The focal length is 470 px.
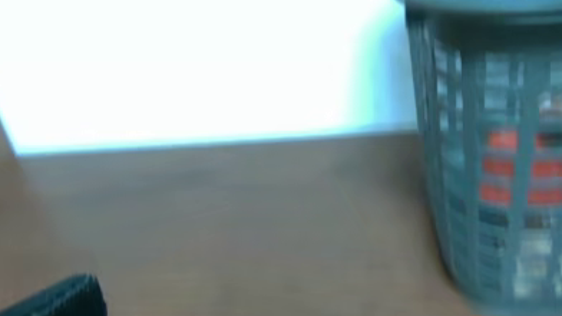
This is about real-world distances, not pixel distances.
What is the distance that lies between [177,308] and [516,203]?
31.6 cm

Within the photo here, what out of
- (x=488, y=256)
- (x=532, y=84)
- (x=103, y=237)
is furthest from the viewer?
(x=103, y=237)

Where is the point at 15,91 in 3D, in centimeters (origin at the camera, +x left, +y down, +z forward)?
(40.1, -10.2, 73.8)

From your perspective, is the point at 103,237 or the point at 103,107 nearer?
the point at 103,237

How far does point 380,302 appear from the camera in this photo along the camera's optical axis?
41.9 centimetres

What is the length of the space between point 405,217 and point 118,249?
1.056 feet

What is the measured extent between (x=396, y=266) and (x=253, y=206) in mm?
195

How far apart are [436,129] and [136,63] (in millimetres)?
501

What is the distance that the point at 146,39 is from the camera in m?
0.665

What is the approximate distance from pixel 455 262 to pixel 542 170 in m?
0.122

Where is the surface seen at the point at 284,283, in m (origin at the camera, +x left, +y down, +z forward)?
(-0.005, 0.121, 0.456)

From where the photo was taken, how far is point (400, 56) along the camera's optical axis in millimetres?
625

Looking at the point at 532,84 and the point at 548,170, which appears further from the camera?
the point at 548,170

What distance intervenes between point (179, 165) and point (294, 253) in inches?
10.36

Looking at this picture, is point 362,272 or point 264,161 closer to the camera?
point 362,272

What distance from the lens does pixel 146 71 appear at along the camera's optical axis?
690 mm

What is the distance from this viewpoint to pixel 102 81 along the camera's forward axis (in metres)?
0.708

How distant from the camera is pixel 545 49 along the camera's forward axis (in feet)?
0.763

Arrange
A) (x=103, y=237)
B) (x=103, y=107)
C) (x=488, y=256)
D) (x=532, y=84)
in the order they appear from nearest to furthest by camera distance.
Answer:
(x=532, y=84) → (x=488, y=256) → (x=103, y=237) → (x=103, y=107)

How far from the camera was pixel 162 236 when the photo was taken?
0.550 metres

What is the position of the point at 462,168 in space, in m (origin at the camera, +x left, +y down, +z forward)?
(-0.121, 0.007, 0.301)

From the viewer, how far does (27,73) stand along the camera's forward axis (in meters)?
0.719

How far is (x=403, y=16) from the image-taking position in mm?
597
